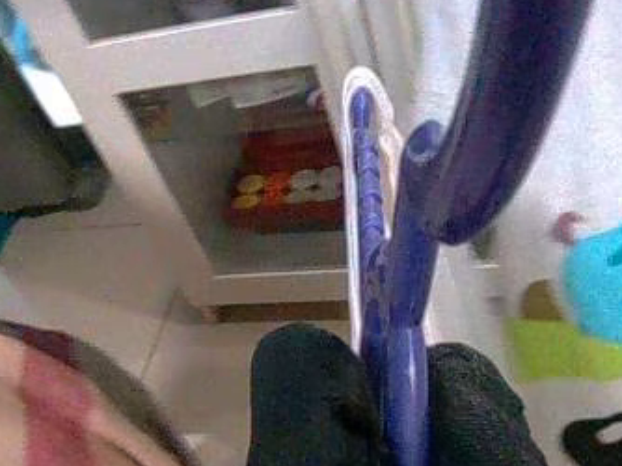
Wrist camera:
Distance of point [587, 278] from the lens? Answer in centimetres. 33.0
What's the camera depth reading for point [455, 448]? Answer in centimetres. 7.0
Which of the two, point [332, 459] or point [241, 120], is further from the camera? point [241, 120]
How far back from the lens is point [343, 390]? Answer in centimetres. 7.4
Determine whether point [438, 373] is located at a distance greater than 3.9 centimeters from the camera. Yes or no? Yes
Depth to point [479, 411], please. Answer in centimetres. 7.4
